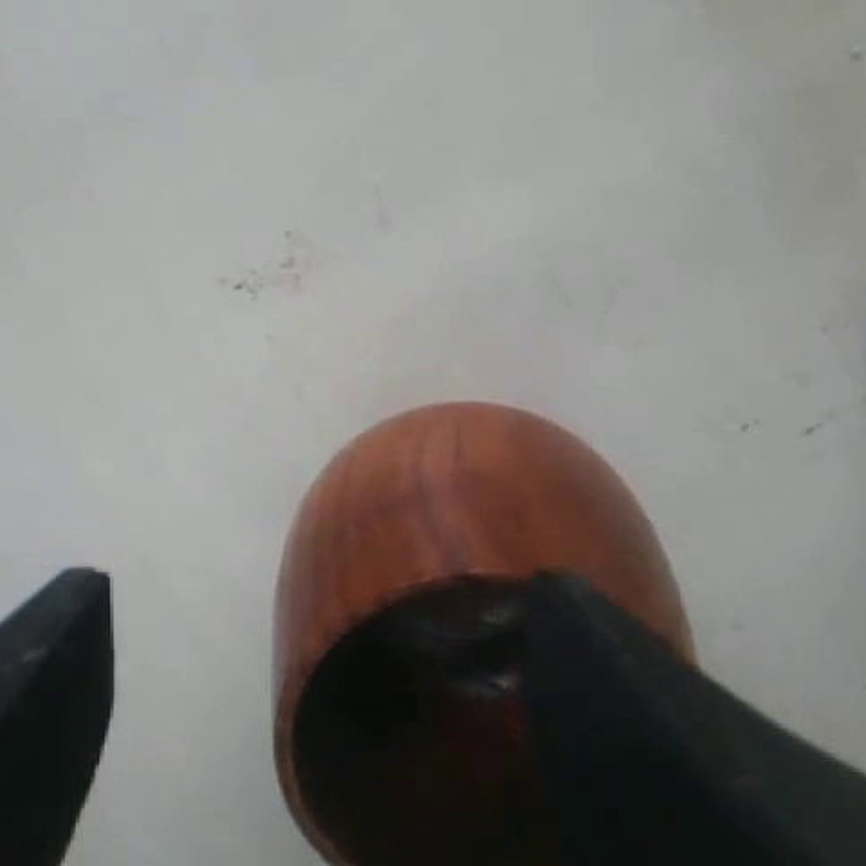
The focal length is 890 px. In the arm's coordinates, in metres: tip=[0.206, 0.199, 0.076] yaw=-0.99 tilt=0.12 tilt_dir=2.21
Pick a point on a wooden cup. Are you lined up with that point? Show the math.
Wooden cup: at (424, 531)
Going straight down, the gripper lands at: (336, 560)
Offset right in the picture: about 0.013 m
Offset up in the picture: about 0.006 m
Picture right, in the arm's axes = (cos(yaw), sin(yaw)) = (cos(-0.99), sin(-0.99)) = (0.549, -0.836)
Picture up, in the arm's axes = (-sin(yaw), cos(yaw)) = (0.836, 0.549)
Move = offset right * picture right + offset up * picture up = 0.013 * (0.549, -0.836) + 0.006 * (0.836, 0.549) = (0.012, -0.008) m
New position = tip + move = (0.206, 0.199) + (0.012, -0.008) = (0.218, 0.191) m
Distance to move = sqrt(0.012^2 + (-0.008)^2) = 0.014 m
Lined up (within 0.02 m)? 0.014 < 0.02, so yes
